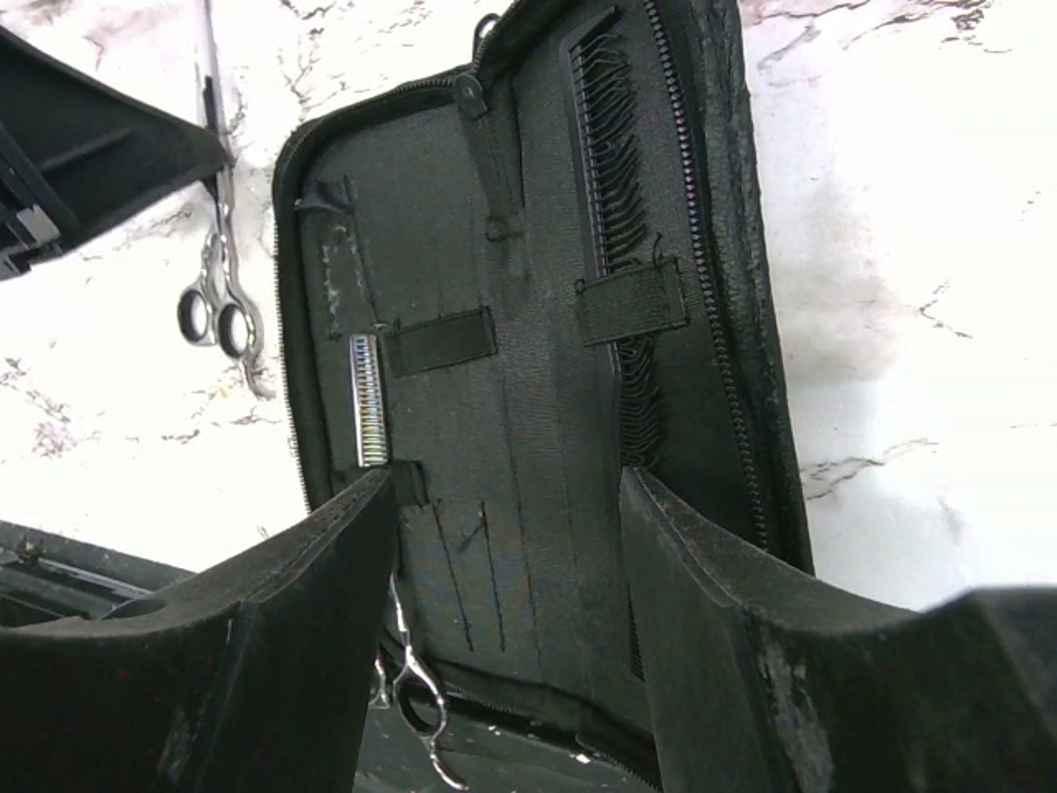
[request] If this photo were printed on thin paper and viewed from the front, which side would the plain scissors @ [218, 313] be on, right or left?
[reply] left
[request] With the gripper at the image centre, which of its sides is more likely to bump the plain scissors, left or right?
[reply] left
